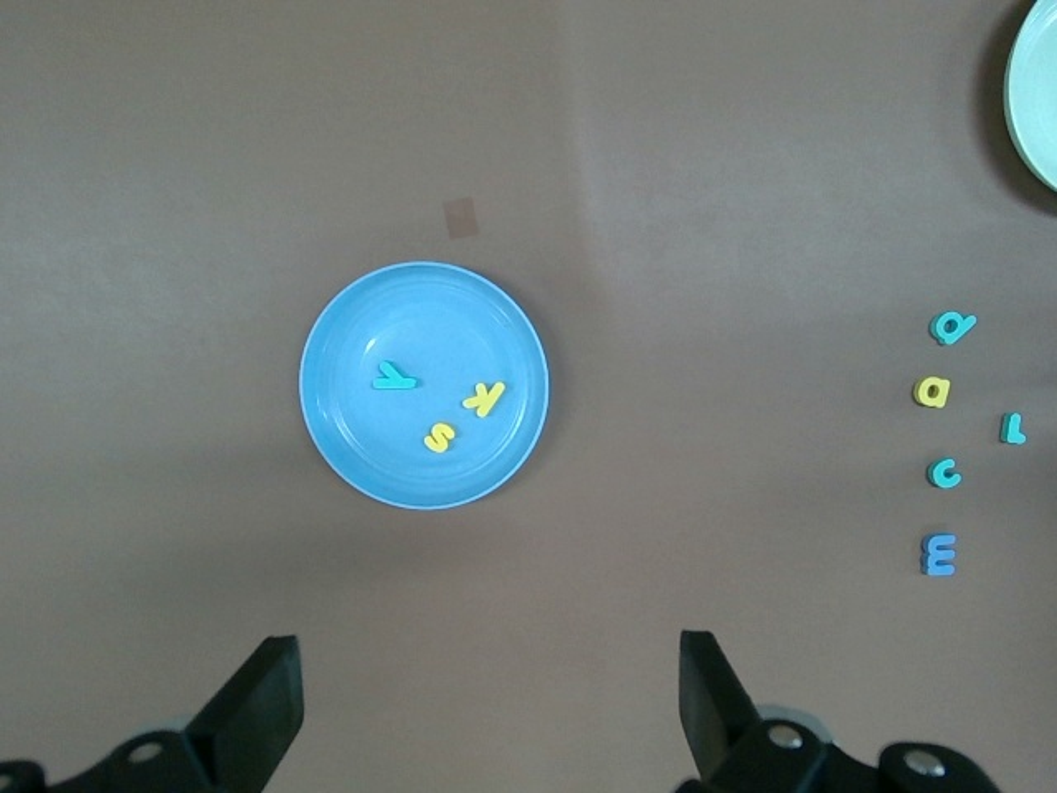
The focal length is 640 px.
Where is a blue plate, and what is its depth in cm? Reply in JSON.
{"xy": [355, 433], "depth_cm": 52.9}
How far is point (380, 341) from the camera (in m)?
0.521
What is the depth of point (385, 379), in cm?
52.2
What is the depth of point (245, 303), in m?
0.522
